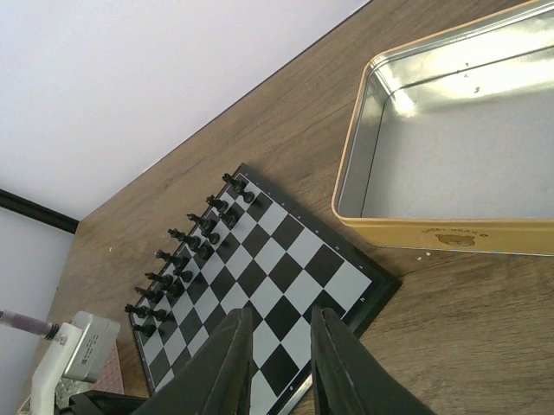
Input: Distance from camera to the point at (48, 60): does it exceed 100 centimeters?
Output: No.
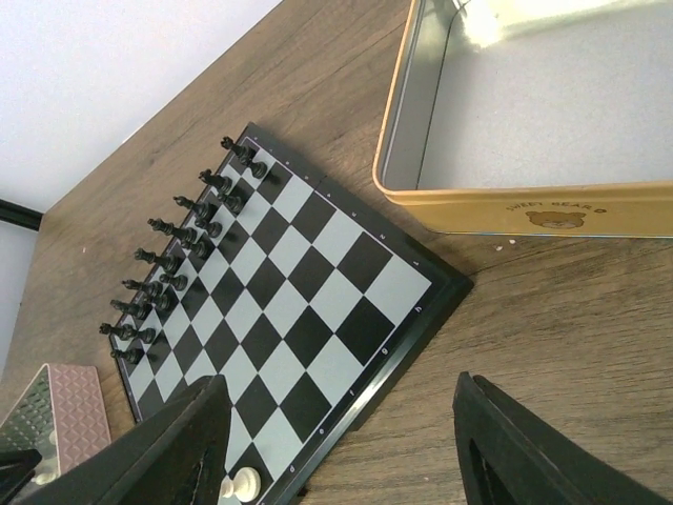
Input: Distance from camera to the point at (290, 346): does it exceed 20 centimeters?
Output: Yes.
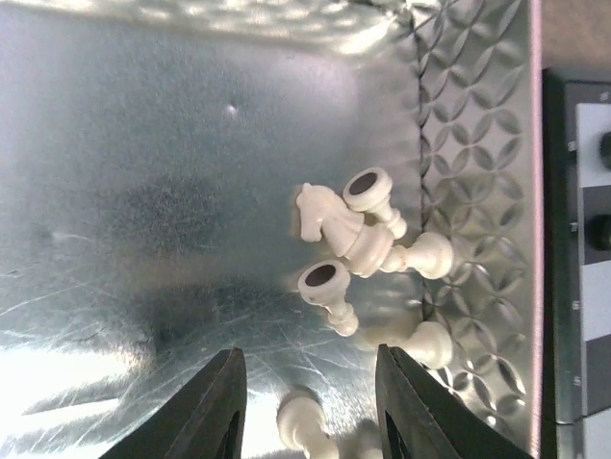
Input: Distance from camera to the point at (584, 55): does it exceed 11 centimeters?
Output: Yes.
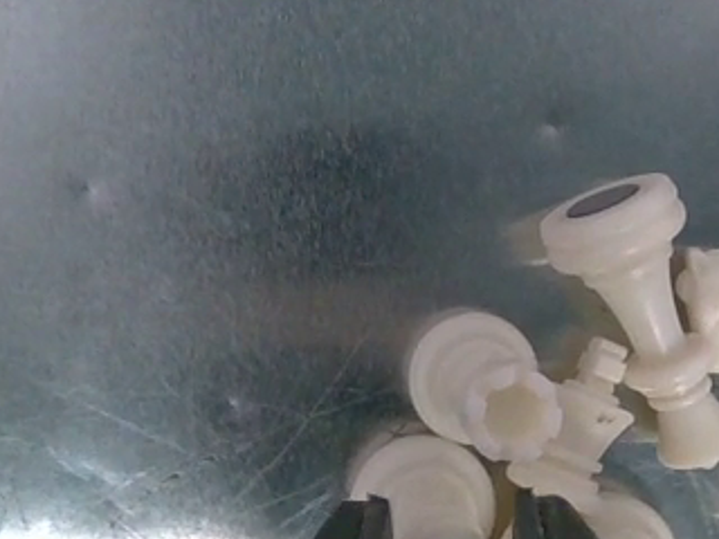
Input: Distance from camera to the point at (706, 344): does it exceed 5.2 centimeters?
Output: Yes.
